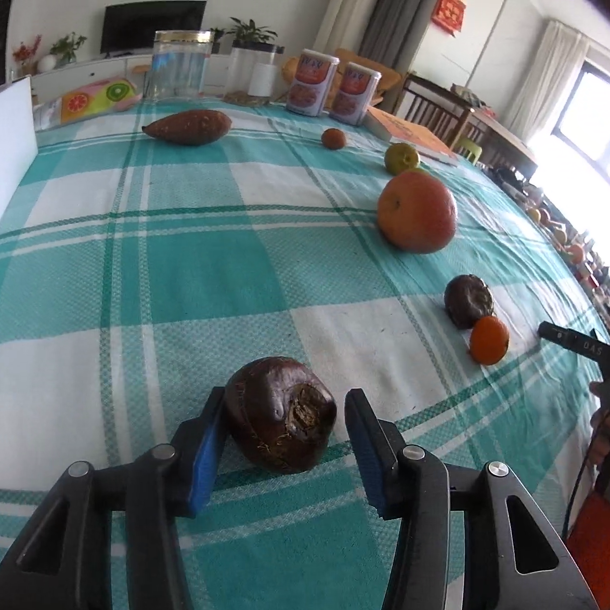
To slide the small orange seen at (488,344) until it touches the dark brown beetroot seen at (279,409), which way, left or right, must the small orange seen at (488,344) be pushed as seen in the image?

left

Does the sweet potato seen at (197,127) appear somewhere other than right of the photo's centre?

yes

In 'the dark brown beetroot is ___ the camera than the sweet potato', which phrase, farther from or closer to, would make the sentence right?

closer to

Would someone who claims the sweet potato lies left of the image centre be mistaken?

no

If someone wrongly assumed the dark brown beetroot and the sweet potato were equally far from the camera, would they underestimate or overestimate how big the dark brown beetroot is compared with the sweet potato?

overestimate

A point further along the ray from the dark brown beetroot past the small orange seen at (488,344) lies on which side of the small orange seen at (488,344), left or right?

right

